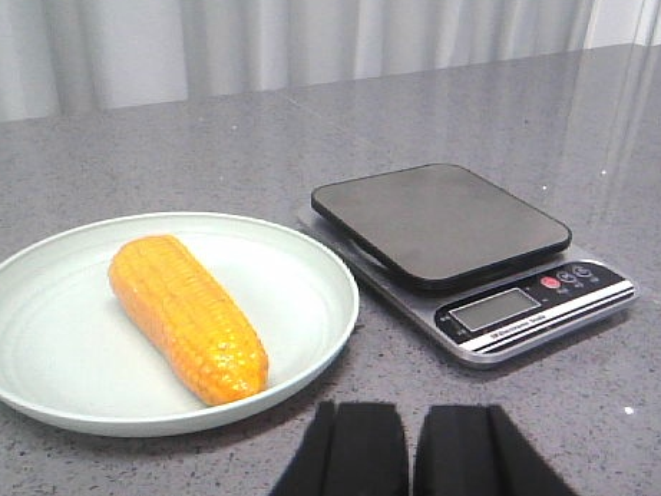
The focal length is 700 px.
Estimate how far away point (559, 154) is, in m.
0.681
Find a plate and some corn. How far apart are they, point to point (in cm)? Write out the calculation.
Plate: at (48, 340), depth ≈ 37.3 cm
Corn: at (185, 311), depth ≈ 35.0 cm
Gap in the image plane ≈ 8.1 cm
Depth gap = 37.3 − 35.0 = 2.3 cm
Straight-line distance = √(gap in the image plane² + depth gap²) = √(8.1² + 2.3²) = 8.4 cm
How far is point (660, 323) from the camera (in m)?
0.446
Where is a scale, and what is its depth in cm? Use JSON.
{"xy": [459, 254], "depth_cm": 43.2}
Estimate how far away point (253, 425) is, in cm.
33.7
